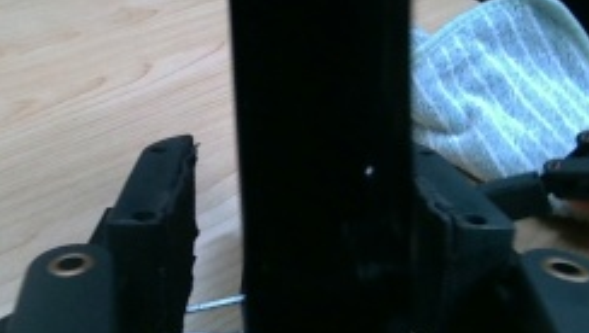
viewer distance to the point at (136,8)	0.388 m
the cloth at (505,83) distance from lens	0.327 m
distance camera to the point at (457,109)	0.316 m
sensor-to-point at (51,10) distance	0.361 m
